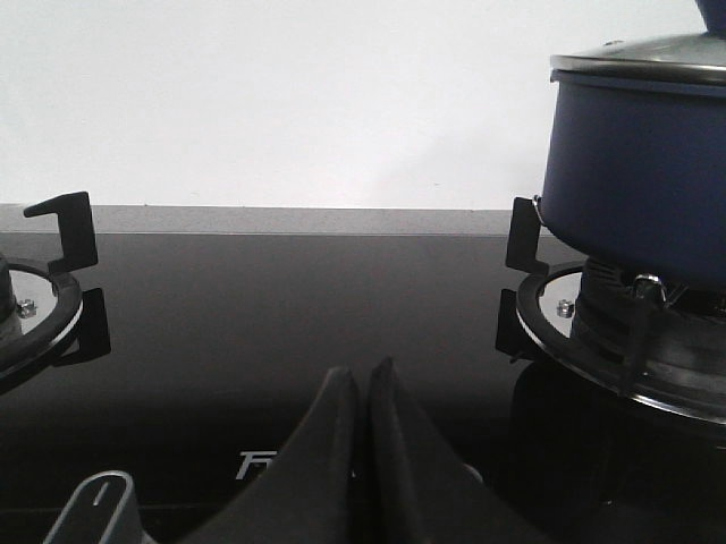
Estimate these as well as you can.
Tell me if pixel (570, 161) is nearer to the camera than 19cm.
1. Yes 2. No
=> 2. No
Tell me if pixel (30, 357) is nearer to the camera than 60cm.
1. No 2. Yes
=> 2. Yes
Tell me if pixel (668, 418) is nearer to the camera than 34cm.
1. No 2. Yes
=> 2. Yes
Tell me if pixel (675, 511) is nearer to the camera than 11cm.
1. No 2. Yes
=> 1. No
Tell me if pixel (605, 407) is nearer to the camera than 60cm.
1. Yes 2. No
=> 1. Yes
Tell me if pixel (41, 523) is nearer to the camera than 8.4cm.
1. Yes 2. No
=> 2. No
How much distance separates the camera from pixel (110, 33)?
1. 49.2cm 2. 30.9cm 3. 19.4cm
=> 1. 49.2cm
